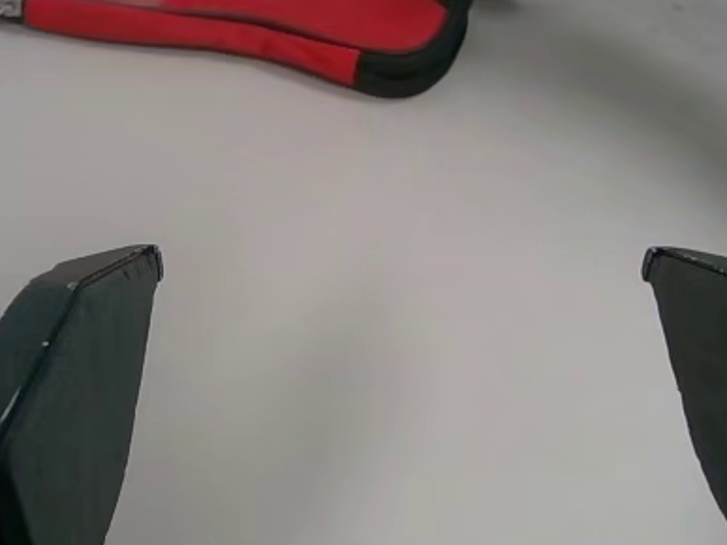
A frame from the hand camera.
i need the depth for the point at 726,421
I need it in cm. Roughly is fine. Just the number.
9
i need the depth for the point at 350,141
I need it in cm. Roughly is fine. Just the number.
29
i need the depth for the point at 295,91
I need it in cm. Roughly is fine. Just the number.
30
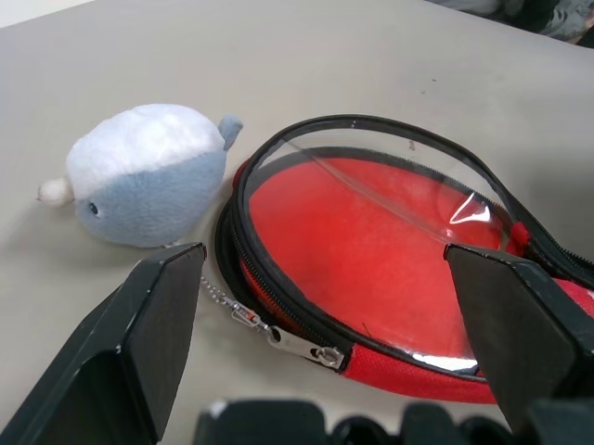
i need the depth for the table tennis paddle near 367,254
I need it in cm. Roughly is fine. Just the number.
18
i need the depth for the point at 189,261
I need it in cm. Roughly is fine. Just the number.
9
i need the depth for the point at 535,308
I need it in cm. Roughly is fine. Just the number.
7
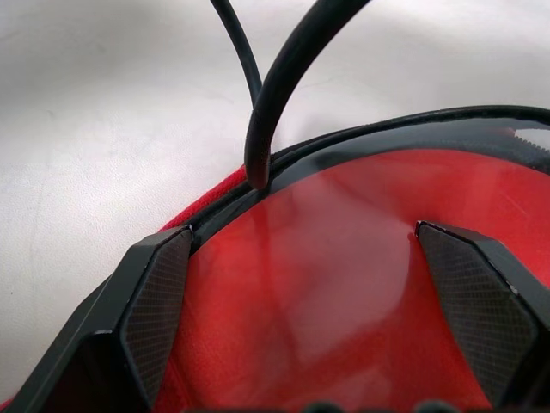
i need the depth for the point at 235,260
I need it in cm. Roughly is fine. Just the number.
10
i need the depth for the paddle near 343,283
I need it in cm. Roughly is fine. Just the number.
10
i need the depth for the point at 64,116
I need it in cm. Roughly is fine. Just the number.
14
